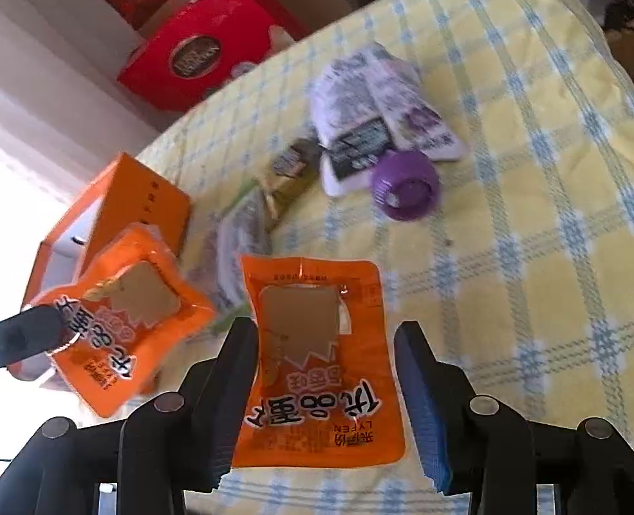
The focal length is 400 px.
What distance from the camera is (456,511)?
116 mm

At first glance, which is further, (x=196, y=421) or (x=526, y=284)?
(x=526, y=284)

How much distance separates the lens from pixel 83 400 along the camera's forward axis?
0.435 ft

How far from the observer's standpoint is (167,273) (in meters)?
0.174

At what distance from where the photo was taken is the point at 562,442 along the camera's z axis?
0.220ft

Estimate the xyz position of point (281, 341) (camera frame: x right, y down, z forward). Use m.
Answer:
(-0.012, 0.028, 0.130)

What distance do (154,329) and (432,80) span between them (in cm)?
20.4

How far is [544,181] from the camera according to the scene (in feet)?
0.489

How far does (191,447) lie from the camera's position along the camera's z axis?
0.070 m

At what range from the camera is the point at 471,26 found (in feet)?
0.690

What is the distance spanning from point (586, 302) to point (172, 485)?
14.1 cm

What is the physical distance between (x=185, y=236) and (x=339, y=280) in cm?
21.0

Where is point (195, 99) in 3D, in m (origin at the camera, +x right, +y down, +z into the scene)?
(-0.241, -0.306, 0.708)

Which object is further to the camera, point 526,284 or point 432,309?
point 432,309

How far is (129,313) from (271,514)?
0.112m

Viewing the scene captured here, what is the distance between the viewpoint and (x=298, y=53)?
12.99 inches

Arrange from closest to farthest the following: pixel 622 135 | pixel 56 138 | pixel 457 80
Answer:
1. pixel 622 135
2. pixel 457 80
3. pixel 56 138

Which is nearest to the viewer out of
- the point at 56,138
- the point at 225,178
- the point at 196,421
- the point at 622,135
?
the point at 196,421

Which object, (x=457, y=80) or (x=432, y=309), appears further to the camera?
(x=457, y=80)

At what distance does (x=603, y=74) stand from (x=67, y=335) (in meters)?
0.273

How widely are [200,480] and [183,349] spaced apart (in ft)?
0.661

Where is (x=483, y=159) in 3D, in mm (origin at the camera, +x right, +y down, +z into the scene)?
(80, -46, 173)

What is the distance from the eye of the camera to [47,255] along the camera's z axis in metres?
0.408
